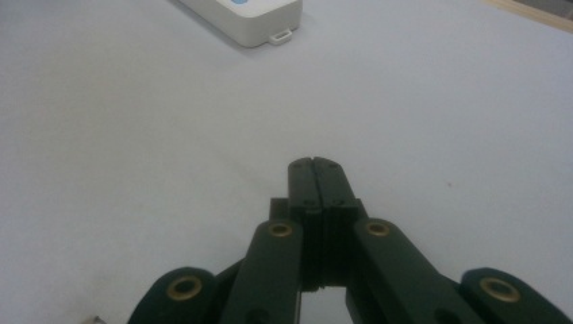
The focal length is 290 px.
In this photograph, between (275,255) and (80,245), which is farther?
(80,245)

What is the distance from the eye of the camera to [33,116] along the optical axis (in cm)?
19.5

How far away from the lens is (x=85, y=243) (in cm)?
14.9

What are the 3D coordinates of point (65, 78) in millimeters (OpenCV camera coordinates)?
(-165, -62, 219)

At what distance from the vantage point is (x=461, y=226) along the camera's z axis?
16.9 centimetres

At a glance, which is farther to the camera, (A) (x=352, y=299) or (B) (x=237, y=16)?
(B) (x=237, y=16)

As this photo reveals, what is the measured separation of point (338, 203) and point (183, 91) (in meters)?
0.176

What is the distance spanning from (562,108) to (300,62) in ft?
0.710

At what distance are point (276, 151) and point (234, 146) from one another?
1.08 inches

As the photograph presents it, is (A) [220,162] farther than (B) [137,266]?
Yes

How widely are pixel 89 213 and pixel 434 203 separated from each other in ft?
0.646

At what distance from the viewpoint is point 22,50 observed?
0.234m

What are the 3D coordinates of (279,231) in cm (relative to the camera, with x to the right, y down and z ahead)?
(-0.2, 1.8, 7.5)

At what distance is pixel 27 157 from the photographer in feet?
0.578

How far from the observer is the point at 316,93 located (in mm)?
227

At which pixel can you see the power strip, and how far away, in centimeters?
[245, 19], 23.4 centimeters

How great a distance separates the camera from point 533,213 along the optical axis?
17.7 centimetres

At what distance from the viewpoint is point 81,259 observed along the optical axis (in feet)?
0.473
